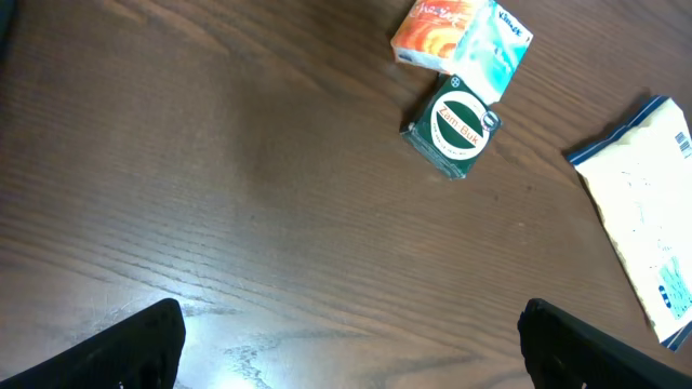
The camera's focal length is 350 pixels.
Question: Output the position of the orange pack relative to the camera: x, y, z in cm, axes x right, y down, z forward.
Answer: (6.7, -13.1, 26.2)

